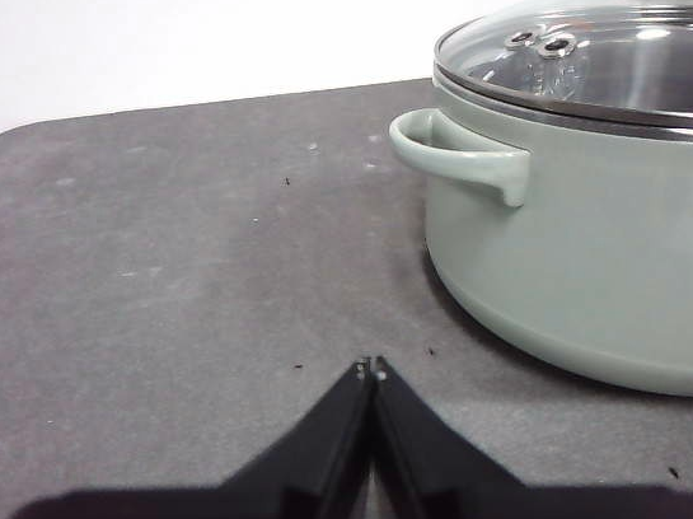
### Can you tell how far the spot at pixel (352, 197) is from the camera? Tell me briefly.
Somewhere near 18.7 in.

### Give me the direct distance from the steamer seen at (616, 234) to the spot at pixel (313, 439). Tell me briefly.
Around 6.7 in.

### How much distance lies between the spot at pixel (232, 132) and the spot at pixel (201, 420), point to point? Tell me briefly.
roughly 16.5 in

### What's the camera depth reading for the spot at pixel (232, 132)? Tell me briefly.
Looks like 25.2 in.

### Estimate, in the real 3D scene, the distance from the spot at pixel (410, 506) to the spot at pixel (352, 197). Tell me briefly.
Approximately 15.9 in.

### Which is farther out, the spot at pixel (313, 439) or the steamer seen at (616, 234)? Tell me briefly.
It's the steamer seen at (616, 234).

### From where this photo was taken, how far away is the spot at pixel (410, 506)? Tell me briefly.
Roughly 3.2 in.

